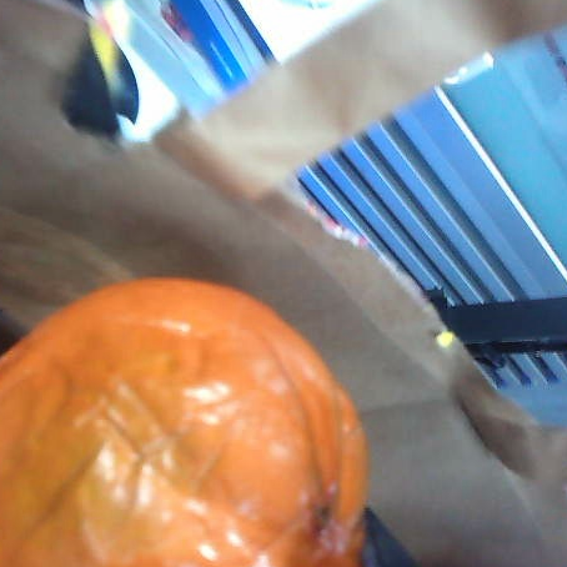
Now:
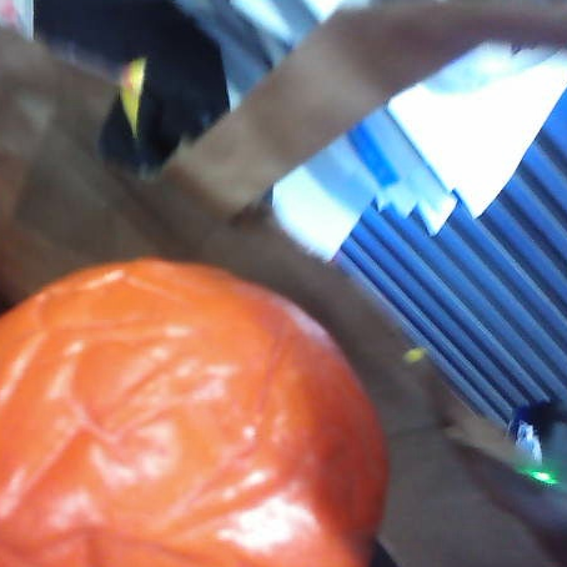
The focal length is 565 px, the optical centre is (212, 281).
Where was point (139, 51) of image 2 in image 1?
out of view
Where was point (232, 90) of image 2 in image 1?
[86, 3]
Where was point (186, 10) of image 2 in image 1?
out of view
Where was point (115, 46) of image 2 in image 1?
out of view
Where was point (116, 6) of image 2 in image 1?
out of view
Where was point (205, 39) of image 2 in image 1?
out of view
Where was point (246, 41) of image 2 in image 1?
out of view
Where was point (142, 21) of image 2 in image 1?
out of view
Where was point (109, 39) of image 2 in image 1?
out of view
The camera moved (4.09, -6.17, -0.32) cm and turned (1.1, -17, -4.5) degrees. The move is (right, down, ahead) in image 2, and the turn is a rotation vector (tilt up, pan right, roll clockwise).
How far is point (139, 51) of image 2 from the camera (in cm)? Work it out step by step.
Same point in image 1: out of view, so can't triangulate
Estimated depth ~ 47.2 cm
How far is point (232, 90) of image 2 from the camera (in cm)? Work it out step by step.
Same point in image 1: (86, 3)
Lens distortion: small
Without the rotation = (86, 3) rotated by (-1.1, 17, 4.5) degrees = (277, 18)
Disparity in y = 18 - 90 = -72 px
Pixels from centre = 18 - 281 = -263 px
Depth = (focal length * move down - pixels from centre * move ahead) / disparity = (565 * (-6.17) - (-263) * (-0.32)) / (-72) = (-3486.05 - 84.16) / (-72) = -3570.21 / (-72) = 49.6 cm
